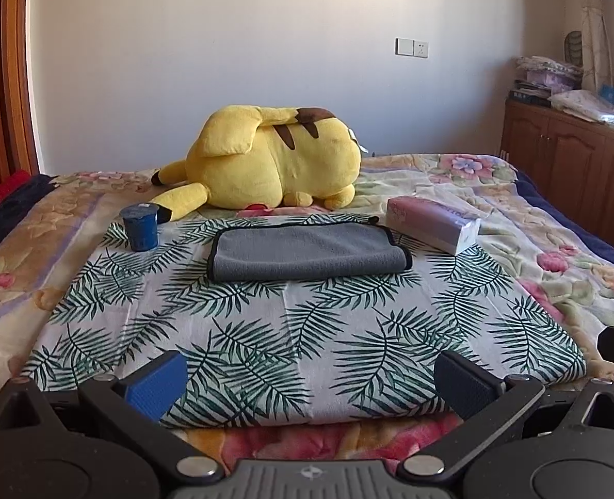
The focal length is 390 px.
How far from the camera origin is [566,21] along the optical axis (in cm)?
154.7

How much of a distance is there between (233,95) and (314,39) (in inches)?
18.11

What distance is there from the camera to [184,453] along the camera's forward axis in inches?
2.45

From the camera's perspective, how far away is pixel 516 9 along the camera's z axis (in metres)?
1.552

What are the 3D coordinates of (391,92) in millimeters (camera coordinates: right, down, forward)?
(412, -779, 1752)

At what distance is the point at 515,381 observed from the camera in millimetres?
88

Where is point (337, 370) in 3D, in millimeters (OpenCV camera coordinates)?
(31, 123, 379)

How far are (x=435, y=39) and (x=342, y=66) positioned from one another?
50.7 cm

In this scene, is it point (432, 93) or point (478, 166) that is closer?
point (478, 166)

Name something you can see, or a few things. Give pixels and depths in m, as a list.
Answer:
- blue cup (141,227): 0.587 m
- yellow plush toy (272,159): 0.808 m
- grey towel (308,253): 0.589 m
- tissue pack (434,222): 0.629 m
- palm-leaf cloth (300,336): 0.429 m

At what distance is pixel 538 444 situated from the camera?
0.191 feet

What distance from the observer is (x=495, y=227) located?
2.541 ft

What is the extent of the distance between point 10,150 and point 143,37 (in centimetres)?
103.2

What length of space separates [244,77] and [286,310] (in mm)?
1491

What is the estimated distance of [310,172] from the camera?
826mm

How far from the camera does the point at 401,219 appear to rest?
2.229 feet

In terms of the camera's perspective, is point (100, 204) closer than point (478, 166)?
Yes

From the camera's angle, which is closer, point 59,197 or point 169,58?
point 59,197
